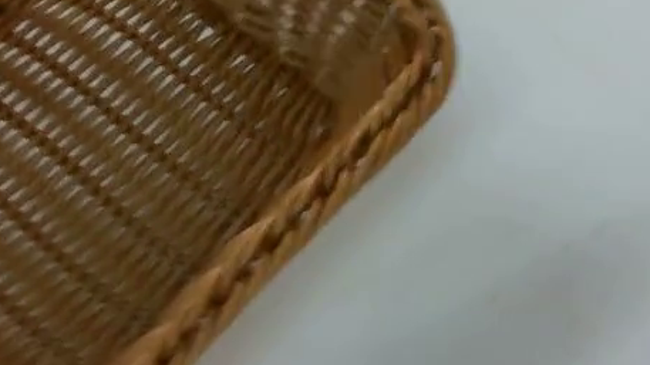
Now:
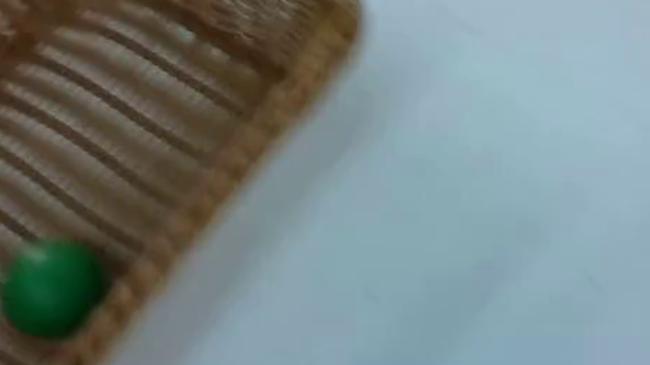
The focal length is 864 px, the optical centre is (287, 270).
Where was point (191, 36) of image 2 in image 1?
[210, 33]
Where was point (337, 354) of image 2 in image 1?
out of view
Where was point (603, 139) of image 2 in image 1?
out of view
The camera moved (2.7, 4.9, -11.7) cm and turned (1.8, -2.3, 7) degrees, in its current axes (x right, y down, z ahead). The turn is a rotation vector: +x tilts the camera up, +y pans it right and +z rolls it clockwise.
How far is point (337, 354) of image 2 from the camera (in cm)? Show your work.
In image 1: out of view, so can't triangulate
Depth ≈ 47.4 cm
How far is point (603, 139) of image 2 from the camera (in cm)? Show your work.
In image 1: out of view, so can't triangulate
Depth ≈ 51.4 cm
